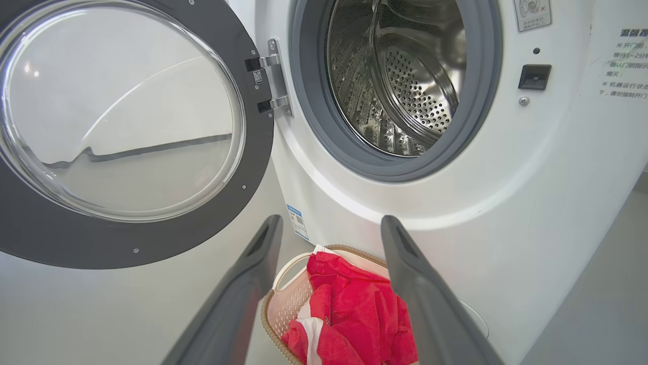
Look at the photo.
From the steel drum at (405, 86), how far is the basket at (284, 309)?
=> 55.9 cm.
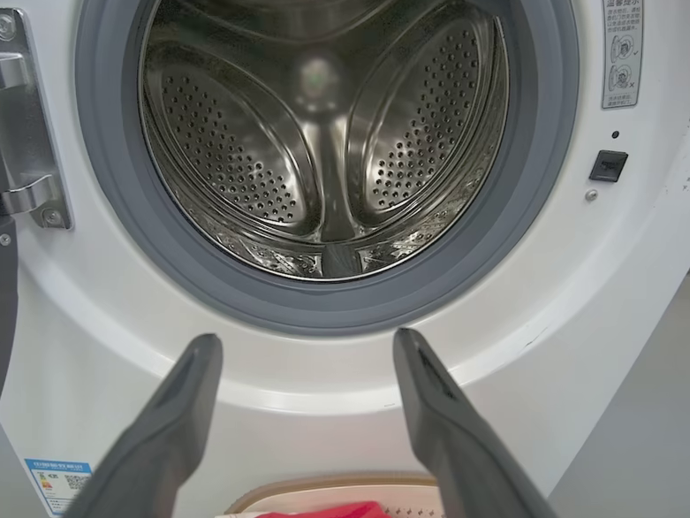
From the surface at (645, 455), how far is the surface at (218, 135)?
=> 74.8 cm.
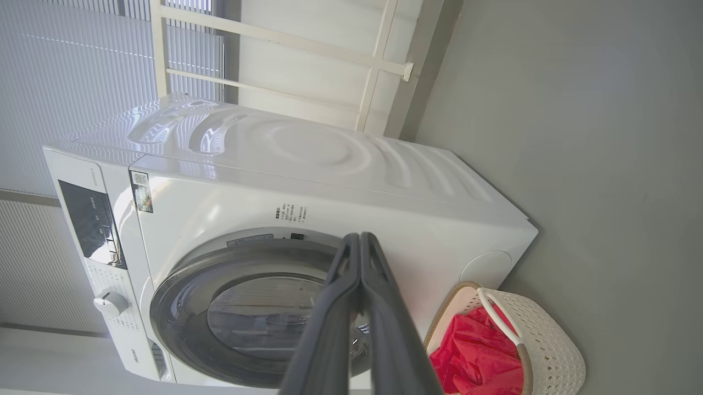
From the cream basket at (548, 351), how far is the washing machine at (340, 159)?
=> 45.7 cm.
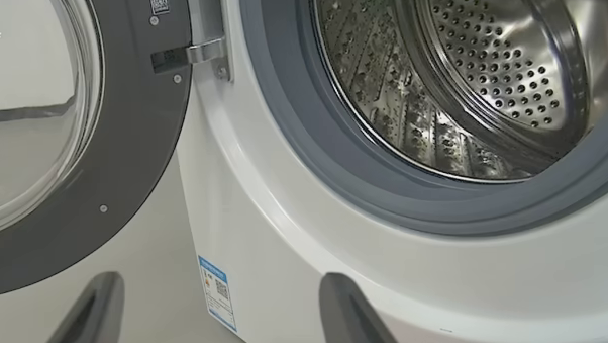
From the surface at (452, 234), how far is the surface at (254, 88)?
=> 21.2 cm.
